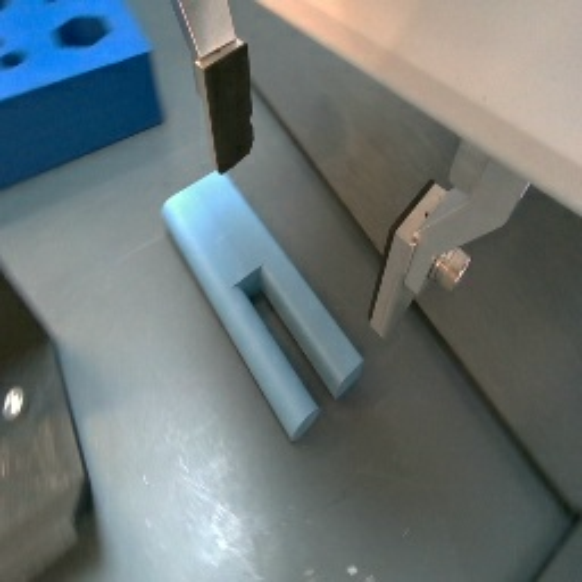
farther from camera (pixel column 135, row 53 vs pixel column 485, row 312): Pixel column 135, row 53
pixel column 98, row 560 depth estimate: 16.9 cm
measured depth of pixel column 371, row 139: 25.8 cm
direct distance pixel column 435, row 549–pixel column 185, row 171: 25.9 cm
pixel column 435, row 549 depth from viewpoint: 17.7 cm
